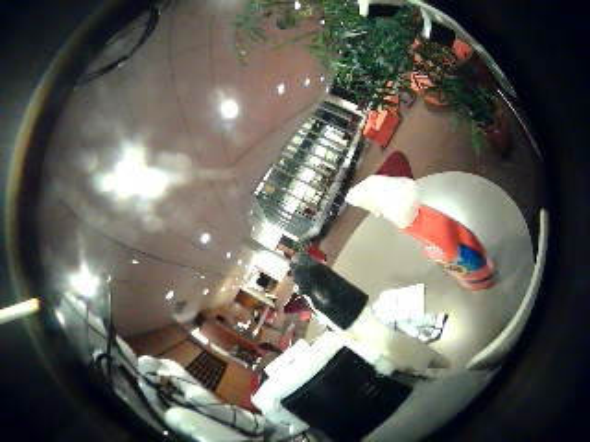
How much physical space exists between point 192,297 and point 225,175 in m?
3.990

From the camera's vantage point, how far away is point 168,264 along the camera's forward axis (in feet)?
7.651

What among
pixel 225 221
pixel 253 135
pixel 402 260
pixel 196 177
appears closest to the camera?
pixel 402 260

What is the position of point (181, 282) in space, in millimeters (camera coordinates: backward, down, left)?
(-2897, 1748, 2958)

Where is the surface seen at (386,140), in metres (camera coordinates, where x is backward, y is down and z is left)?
(-3.208, -2.172, -2.653)

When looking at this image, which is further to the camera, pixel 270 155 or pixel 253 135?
pixel 270 155

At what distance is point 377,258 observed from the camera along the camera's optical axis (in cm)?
47.3

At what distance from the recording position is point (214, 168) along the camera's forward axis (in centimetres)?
258.6

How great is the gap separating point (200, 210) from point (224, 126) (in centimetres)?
182.6

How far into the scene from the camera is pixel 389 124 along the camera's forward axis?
9.469 feet

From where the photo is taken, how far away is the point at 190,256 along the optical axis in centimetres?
298.1

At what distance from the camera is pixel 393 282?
1.077ft

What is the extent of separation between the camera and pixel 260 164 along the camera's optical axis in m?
4.145

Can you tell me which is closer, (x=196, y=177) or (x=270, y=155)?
(x=196, y=177)

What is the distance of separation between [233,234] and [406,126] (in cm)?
588.1

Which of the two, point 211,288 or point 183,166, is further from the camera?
point 211,288

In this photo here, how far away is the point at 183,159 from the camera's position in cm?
180.8

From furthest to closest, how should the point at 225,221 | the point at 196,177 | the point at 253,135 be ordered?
the point at 225,221, the point at 253,135, the point at 196,177

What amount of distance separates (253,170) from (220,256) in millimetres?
3039

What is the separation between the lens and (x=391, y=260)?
387mm

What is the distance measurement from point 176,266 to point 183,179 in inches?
80.90

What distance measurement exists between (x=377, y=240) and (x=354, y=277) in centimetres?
18.6

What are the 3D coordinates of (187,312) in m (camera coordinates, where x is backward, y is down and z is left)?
(-3.420, 3.229, 3.580)
